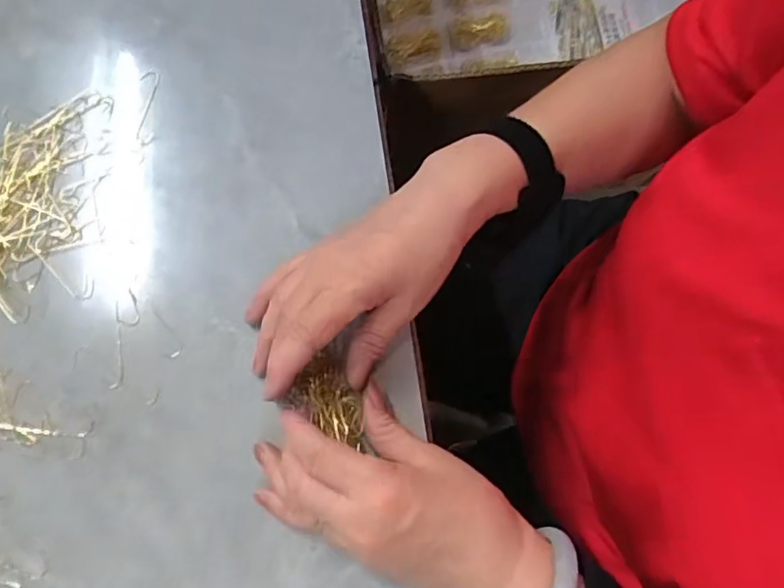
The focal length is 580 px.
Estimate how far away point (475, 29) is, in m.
0.77
